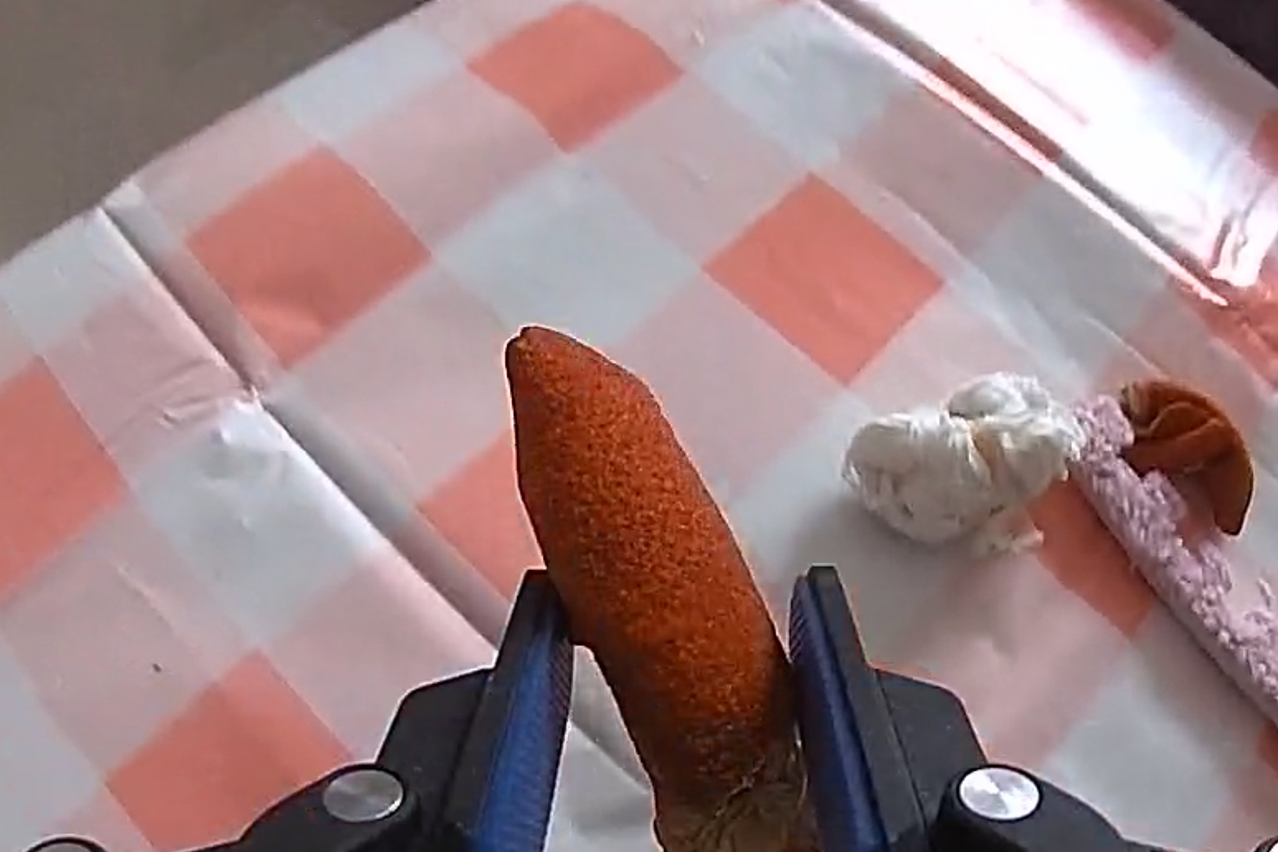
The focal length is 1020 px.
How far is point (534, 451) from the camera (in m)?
0.117
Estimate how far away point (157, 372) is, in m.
0.260
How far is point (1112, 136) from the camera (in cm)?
36.0
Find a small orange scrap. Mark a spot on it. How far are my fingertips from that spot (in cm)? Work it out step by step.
Where the fingertips would meet: pixel (680, 620), depth: about 13.1 cm
Small orange scrap: pixel (633, 532), depth: about 11.0 cm
Forward = object depth - fingertip depth = 11.0 - 13.1 = -2.1 cm
Right of the fingertips: about -0.5 cm
Down from the fingertips: about -1.5 cm
Straight-line distance = sqrt(forward^2 + right^2 + down^2) = sqrt((-2.1)^2 + (-0.5)^2 + (-1.5)^2) = 2.6 cm
